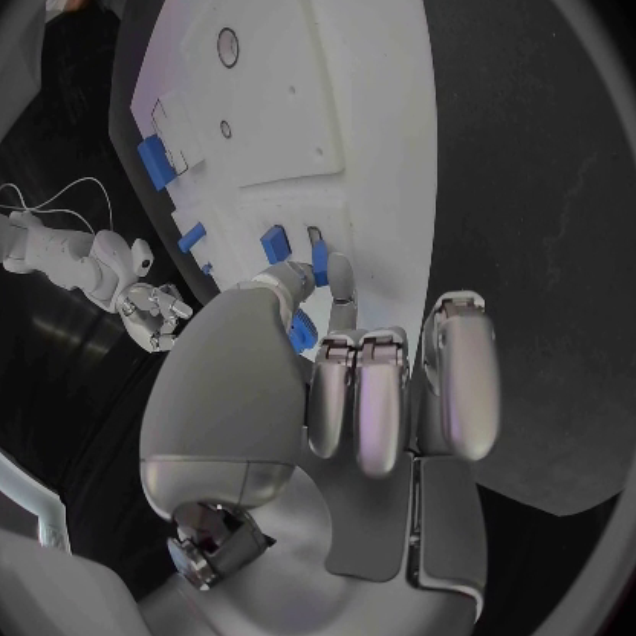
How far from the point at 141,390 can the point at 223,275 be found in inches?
56.60

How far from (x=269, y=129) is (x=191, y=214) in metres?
0.193

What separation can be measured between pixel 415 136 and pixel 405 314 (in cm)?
9.7

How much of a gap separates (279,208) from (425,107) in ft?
0.360

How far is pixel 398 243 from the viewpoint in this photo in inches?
4.56

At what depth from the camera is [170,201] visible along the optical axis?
0.309 meters

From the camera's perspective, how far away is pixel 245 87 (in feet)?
0.297

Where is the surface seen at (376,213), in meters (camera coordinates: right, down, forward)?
(0.034, -0.048, 0.111)

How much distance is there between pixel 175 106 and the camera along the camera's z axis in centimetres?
12.4

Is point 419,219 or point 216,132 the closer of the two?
point 419,219

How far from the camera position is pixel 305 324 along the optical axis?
0.234m

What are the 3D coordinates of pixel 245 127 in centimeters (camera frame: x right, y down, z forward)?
(-4.7, -10.2, 11.1)

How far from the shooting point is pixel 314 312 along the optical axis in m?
0.224

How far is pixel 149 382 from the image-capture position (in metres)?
1.132

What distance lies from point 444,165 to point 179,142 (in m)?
0.213

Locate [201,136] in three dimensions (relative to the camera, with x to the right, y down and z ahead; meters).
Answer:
(-0.108, -0.137, 0.147)

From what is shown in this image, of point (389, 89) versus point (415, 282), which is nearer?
point (389, 89)

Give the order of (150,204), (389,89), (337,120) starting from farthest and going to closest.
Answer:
(150,204)
(337,120)
(389,89)

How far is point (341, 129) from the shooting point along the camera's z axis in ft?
0.297

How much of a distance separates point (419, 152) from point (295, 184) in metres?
0.083

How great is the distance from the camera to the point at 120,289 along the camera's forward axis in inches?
10.43

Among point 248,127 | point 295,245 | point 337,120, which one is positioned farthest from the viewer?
point 295,245

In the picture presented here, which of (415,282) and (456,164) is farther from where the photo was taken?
(415,282)
